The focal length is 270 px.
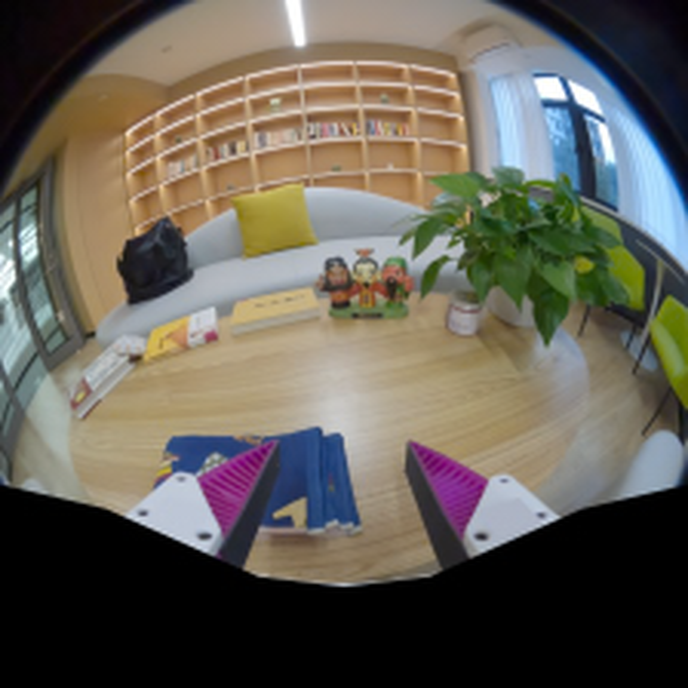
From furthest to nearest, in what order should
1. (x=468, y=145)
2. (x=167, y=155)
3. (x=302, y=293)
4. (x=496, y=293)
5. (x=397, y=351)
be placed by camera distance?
(x=468, y=145), (x=167, y=155), (x=302, y=293), (x=496, y=293), (x=397, y=351)

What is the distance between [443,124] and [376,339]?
3.305 metres

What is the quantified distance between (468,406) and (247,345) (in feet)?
1.402

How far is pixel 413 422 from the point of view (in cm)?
34.6

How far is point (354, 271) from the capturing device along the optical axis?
0.558 meters

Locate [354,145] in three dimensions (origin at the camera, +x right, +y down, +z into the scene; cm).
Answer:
(11.1, -212.3, 231.6)

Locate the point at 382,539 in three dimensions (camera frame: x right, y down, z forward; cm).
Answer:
(3.9, 20.1, 21.9)

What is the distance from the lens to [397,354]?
46.8cm

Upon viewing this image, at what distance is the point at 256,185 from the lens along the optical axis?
2.349 m

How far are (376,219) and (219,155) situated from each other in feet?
7.086

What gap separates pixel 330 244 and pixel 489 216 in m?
1.114

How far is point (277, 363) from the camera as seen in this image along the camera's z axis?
1.553 ft

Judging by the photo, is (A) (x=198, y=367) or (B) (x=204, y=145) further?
(B) (x=204, y=145)

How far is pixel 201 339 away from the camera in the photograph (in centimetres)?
54.2

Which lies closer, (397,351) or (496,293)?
(397,351)

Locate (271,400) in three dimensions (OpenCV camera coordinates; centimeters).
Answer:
(-11.2, 8.9, 39.8)

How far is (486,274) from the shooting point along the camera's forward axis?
0.405 m

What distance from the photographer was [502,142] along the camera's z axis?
1.942m

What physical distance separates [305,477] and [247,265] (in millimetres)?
1129

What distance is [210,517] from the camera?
0.069 meters

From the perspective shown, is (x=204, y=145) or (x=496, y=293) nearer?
(x=496, y=293)

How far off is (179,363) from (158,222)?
1.008 m

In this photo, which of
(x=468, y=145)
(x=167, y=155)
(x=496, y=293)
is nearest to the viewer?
(x=496, y=293)
